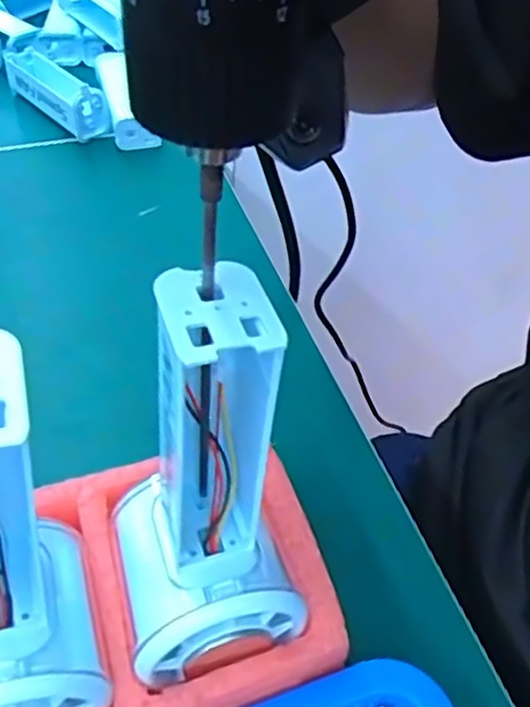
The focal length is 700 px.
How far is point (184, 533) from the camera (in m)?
0.179
